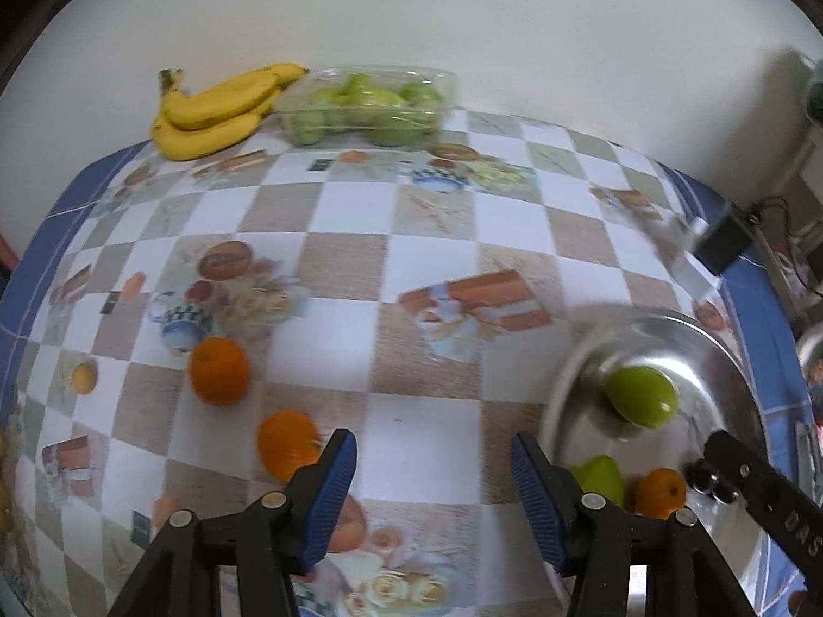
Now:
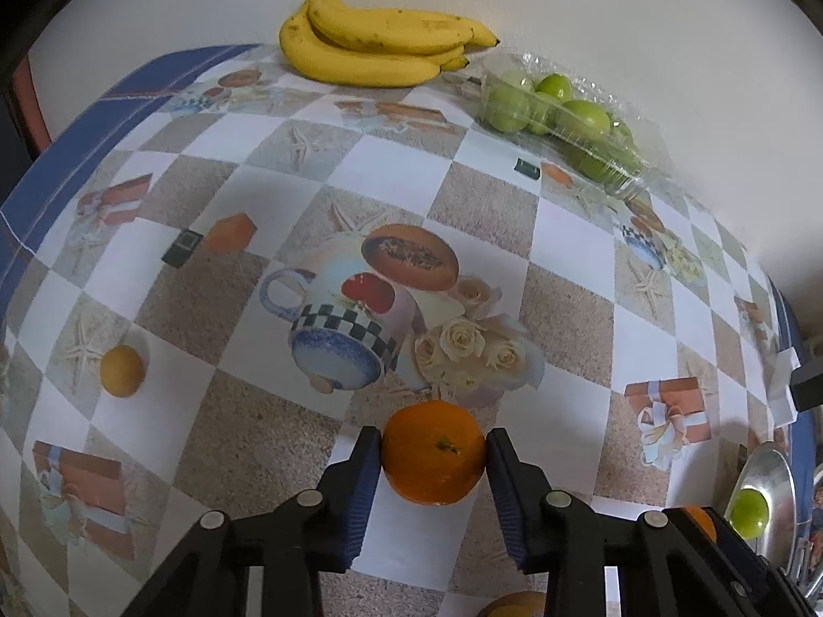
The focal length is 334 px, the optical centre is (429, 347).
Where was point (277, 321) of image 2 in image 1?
[155, 325]
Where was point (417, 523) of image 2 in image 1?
[225, 426]
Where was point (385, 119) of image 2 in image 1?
[221, 174]
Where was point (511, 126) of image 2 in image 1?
[313, 137]
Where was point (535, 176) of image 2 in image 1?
[326, 167]
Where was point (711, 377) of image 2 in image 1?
[546, 266]
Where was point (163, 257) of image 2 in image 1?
[101, 311]
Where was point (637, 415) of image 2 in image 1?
[415, 317]
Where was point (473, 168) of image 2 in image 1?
[274, 184]
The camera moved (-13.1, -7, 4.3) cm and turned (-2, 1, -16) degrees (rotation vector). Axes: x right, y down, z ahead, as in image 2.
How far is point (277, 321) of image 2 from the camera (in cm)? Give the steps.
Same point in image 1: (155, 325)
Lens distortion: too large to triangulate
Estimated depth ≈ 14.6 cm
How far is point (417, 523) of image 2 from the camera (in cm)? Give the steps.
Same point in image 1: (225, 426)
Lens distortion: too large to triangulate
Estimated depth ≈ 12.9 cm
